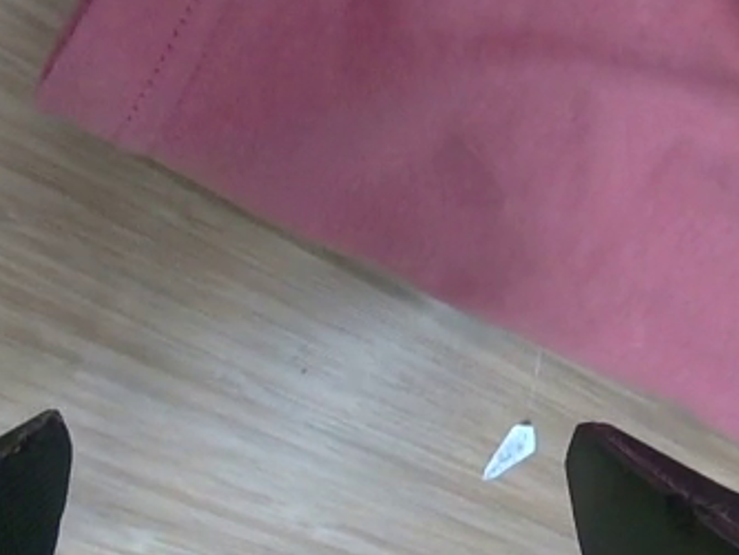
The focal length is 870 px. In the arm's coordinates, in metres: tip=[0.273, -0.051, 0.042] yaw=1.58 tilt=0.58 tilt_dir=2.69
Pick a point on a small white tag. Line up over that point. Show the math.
Small white tag: at (516, 447)
Going straight down, the gripper lands at: (282, 367)
Error right in the image ≈ 0.055 m
Error up in the image ≈ -0.028 m
Image right, in the arm's axes = (cos(yaw), sin(yaw)) = (cos(1.58), sin(1.58)) = (-0.009, 1.000)
Image up, in the arm's axes = (-sin(yaw), cos(yaw)) = (-1.000, -0.009)
Move = error right * image right + error up * image up = 0.055 * (-0.009, 1.000) + (-0.028) * (-1.000, -0.009) = (0.028, 0.055) m
Target = tip + move = (0.273, -0.051) + (0.028, 0.055) = (0.301, 0.004) m
Distance to move = sqrt(0.028^2 + 0.055^2) = 0.062 m
Lined up to begin with (within 0.02 m)? 0.062 >= 0.02, so no
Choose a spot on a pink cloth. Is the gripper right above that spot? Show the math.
Pink cloth: at (675, 82)
Going straight down, the gripper lands at: (282, 367)
Error right in the image ≈ 0.083 m
Error up in the image ≈ 0.055 m
Image right, in the arm's axes = (cos(yaw), sin(yaw)) = (cos(1.58), sin(1.58)) = (-0.009, 1.000)
Image up, in the arm's axes = (-sin(yaw), cos(yaw)) = (-1.000, -0.009)
Move = error right * image right + error up * image up = 0.083 * (-0.009, 1.000) + 0.055 * (-1.000, -0.009) = (-0.056, 0.083) m
Target = tip + move = (0.273, -0.051) + (-0.056, 0.083) = (0.217, 0.032) m
Distance to move = sqrt((-0.056)^2 + 0.083^2) = 0.100 m
Lined up (within 0.02 m)? 0.100 >= 0.02, so no
